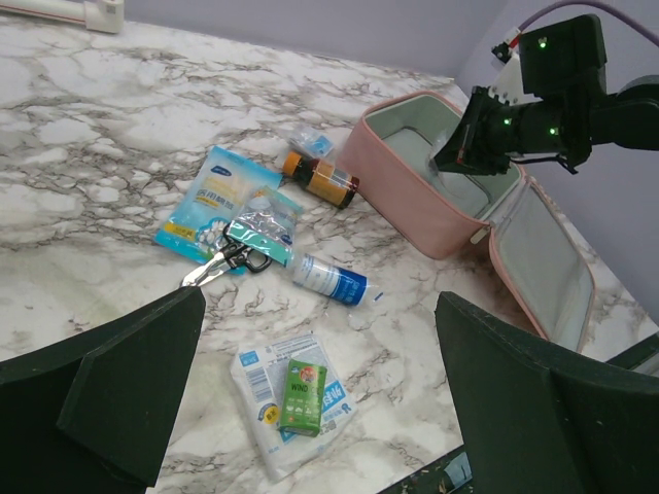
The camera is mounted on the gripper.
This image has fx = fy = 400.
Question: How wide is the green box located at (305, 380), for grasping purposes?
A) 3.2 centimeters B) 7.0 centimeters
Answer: A

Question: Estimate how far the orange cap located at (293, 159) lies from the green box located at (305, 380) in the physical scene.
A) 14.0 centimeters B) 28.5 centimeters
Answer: B

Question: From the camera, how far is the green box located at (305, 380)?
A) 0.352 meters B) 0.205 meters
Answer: A

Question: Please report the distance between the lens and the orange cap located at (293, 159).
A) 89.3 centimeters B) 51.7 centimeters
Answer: B

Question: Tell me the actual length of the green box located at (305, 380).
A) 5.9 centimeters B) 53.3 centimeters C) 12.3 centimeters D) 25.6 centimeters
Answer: A

